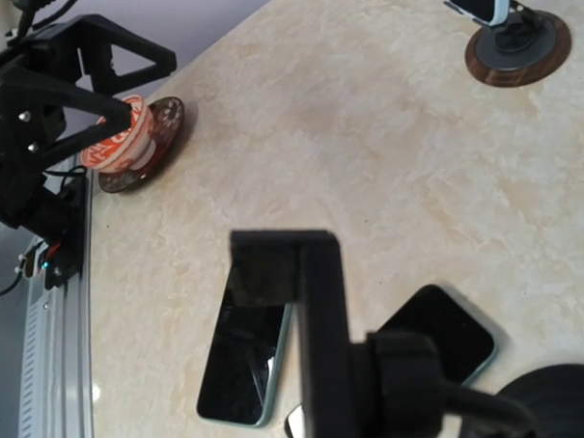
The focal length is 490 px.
Compare the depth of pixel (277, 172) and pixel (97, 187); which is closer to the camera?
Options: pixel (97, 187) | pixel (277, 172)
pixel (277, 172)

Could you work out the distance between pixel (208, 357) and pixel (19, 371)?
Options: 20.9cm | 77.2cm | 32.3cm | 50.0cm
32.3cm

distance camera pixel (14, 17)
Options: 29.9cm | 15.3cm
29.9cm

Camera-to-pixel (568, 404) range?
Options: 23.4cm | 68.3cm | 40.0cm | 13.7cm
23.4cm

is pixel (208, 357) further away than 92cm from cam
Options: No | Yes
No

Is it more than 30cm from the camera to pixel (275, 16)?
Options: No | Yes
Yes

